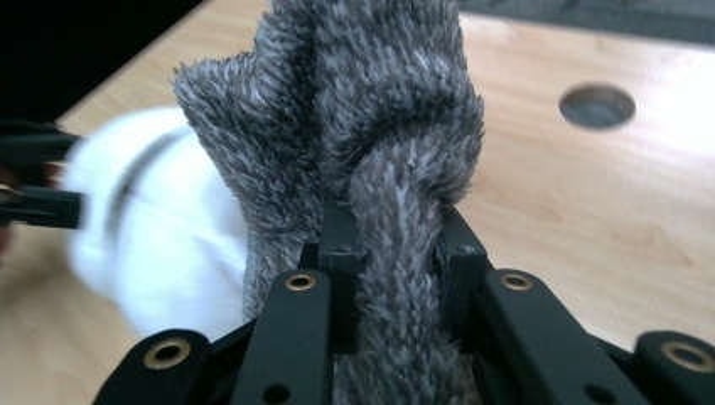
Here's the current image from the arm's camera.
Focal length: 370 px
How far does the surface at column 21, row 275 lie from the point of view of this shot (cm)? Roughly 33.8 centimeters.
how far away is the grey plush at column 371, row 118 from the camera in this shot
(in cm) Maybe 8.5 centimeters.
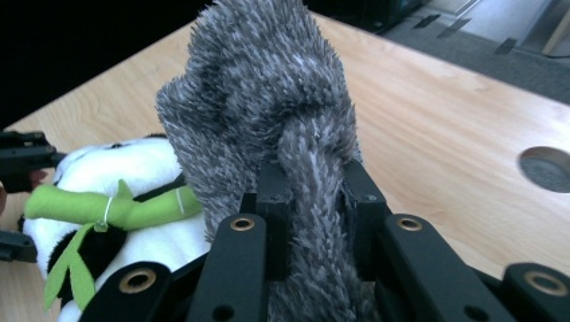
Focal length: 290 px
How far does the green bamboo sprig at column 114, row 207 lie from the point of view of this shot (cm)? Roughly 16.2 centimeters.
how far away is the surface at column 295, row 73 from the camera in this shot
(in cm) Maybe 9.1 centimeters.
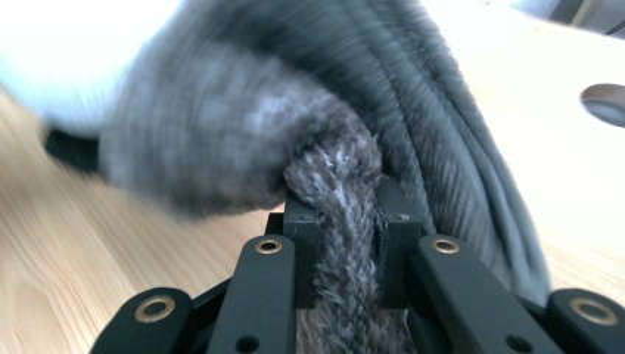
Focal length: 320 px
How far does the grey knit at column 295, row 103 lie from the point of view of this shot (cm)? Roughly 8.1 centimeters.
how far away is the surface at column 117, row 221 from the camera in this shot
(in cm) Maybe 23.4 centimeters.
